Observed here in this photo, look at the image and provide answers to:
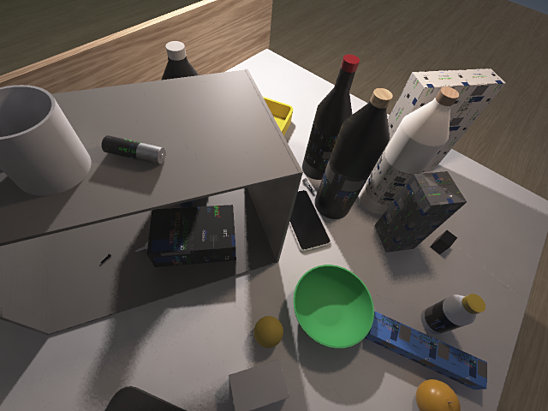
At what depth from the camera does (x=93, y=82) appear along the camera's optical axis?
0.66 meters

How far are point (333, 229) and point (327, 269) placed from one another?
0.13 m

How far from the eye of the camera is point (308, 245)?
0.64 meters

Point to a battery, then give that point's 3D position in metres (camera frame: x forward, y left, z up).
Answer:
(134, 150), at (0.348, 0.166, 0.065)

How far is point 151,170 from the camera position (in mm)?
357

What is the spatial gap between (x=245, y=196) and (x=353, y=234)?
26.7 cm

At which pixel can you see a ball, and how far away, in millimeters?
(268,331), 497 millimeters

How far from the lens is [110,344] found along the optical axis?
509mm

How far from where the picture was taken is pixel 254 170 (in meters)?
0.37

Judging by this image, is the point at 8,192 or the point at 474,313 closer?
the point at 8,192

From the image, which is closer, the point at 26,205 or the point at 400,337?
the point at 26,205

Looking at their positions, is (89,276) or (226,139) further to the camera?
(89,276)

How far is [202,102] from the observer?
435 millimetres

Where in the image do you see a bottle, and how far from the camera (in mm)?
(330, 120), 603 mm

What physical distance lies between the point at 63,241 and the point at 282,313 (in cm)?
46.4

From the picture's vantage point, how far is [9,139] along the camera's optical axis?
0.26 metres

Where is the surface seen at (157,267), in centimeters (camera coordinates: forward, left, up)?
(58.7, 23.3, -12.4)

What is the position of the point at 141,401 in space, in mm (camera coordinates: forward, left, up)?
(462, 208, -307)

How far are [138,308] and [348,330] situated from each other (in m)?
0.39

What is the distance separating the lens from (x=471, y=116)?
653 mm
